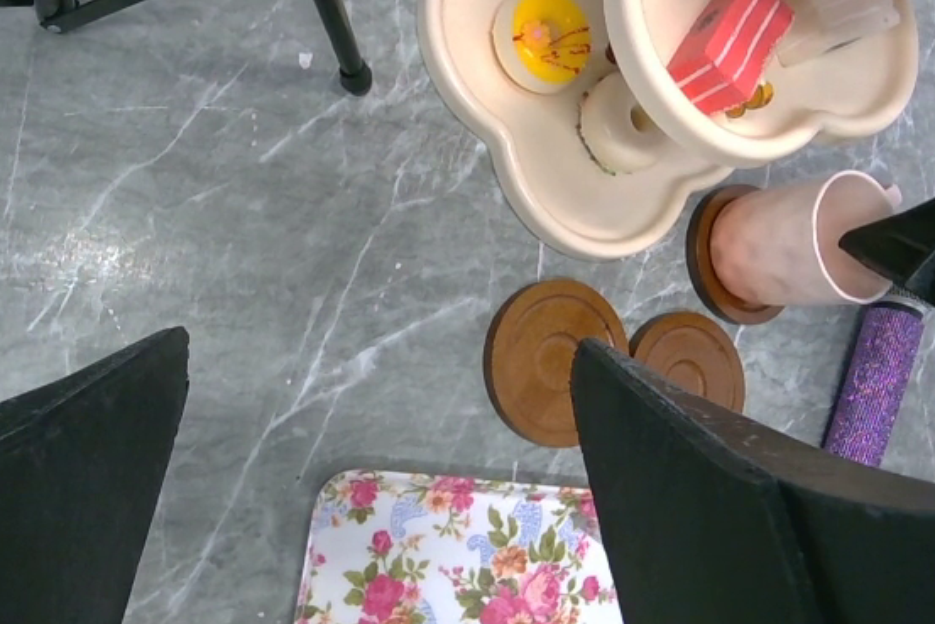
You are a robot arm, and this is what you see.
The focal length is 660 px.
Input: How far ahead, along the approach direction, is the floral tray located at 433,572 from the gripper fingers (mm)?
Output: Still 30 millimetres.
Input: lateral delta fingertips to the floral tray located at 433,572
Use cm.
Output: 2.4 centimetres to the right, more or less.
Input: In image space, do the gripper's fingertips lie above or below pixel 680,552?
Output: In the image, the gripper's fingertips are above pixel 680,552.
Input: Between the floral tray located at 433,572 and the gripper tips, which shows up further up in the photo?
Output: The gripper tips are further up in the photo.
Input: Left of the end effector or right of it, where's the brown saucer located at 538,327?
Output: The brown saucer located at 538,327? right.
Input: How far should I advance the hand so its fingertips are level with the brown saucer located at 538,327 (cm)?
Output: About 16.5 centimetres.
